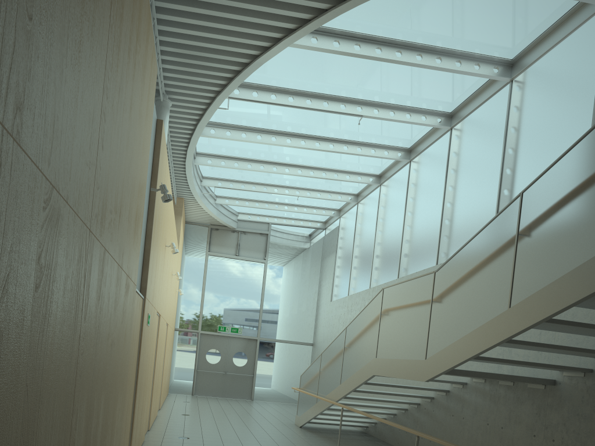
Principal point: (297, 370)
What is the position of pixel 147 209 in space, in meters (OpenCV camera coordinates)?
(-1.72, -1.84, 5.65)

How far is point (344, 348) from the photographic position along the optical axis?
8538mm

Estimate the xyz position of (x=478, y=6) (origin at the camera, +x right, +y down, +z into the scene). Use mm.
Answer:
(2184, -4402, 5957)

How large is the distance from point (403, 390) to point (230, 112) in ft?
20.1

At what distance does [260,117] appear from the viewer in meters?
9.19

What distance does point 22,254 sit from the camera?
1.60 metres

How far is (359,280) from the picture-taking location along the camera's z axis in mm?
13025

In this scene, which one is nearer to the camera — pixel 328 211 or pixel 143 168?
pixel 143 168

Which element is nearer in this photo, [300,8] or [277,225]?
[300,8]

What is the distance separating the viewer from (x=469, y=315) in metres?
4.77

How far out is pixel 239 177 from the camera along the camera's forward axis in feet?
42.1

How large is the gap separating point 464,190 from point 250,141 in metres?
4.31

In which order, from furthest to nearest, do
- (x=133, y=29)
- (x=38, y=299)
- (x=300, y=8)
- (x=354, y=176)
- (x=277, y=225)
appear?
1. (x=277, y=225)
2. (x=354, y=176)
3. (x=300, y=8)
4. (x=133, y=29)
5. (x=38, y=299)

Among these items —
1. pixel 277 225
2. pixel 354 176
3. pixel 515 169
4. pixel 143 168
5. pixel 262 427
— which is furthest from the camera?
pixel 277 225

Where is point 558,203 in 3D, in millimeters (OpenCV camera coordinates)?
(1969, -1263, 3729)

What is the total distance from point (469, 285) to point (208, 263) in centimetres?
1274

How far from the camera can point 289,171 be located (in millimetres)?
11685

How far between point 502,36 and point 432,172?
2.99 metres

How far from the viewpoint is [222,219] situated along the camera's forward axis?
15401 millimetres

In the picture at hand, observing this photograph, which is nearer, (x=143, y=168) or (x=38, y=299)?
(x=38, y=299)

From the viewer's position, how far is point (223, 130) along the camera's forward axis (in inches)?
381

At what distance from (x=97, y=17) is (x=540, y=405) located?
566 centimetres

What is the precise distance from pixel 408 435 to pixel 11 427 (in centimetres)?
825
